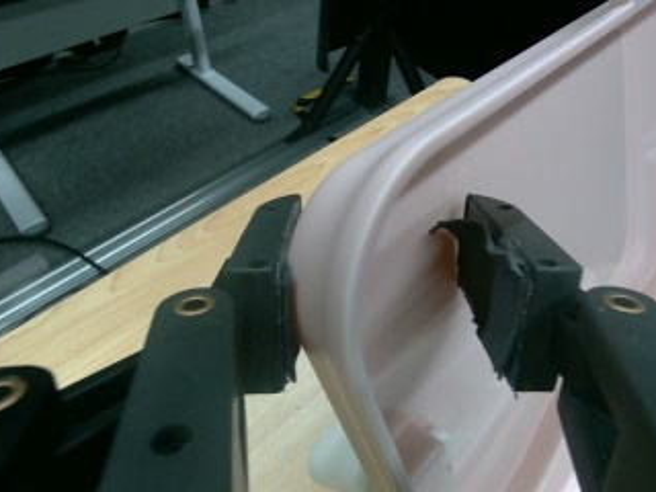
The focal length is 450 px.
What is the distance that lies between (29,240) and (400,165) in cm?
144.6

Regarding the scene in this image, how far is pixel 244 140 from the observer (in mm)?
1573

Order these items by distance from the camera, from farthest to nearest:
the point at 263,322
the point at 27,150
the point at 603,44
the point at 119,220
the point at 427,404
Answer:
the point at 27,150 → the point at 119,220 → the point at 603,44 → the point at 427,404 → the point at 263,322

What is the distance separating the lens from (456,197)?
13.0 cm

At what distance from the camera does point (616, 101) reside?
0.619ft

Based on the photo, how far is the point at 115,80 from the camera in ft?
5.839

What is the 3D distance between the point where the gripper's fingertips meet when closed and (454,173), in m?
0.036

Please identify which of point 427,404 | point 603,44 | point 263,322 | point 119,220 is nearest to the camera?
point 263,322

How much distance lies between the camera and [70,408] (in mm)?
67

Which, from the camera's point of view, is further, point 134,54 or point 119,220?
point 134,54

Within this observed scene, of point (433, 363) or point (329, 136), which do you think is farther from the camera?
point (329, 136)

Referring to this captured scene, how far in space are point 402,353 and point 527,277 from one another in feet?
0.175

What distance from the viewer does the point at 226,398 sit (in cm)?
5.7

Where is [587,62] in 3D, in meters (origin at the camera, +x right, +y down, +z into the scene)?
(0.103, -0.073, 0.169)

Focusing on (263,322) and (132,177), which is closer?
(263,322)

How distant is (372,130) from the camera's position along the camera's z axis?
0.503m

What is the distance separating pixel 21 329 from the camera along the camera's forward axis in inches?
13.43

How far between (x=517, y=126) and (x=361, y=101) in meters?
1.554

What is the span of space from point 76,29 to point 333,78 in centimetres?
81.9

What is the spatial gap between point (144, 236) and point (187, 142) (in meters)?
0.418

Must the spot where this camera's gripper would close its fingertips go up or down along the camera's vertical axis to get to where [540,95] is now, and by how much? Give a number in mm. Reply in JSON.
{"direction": "up", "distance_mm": 50}

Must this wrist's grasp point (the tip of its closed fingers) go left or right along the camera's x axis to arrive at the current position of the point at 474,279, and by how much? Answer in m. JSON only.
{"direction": "right", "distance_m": 0.024}

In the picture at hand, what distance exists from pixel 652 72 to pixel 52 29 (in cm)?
165.1

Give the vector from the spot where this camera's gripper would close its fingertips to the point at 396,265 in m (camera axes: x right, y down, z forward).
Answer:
(0.007, 0.010, 0.008)

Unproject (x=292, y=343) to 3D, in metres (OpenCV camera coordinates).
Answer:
(-0.007, 0.019, 0.089)

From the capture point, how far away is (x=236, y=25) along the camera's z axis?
2124mm

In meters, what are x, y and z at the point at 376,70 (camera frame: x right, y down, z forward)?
(0.166, -0.597, 1.507)
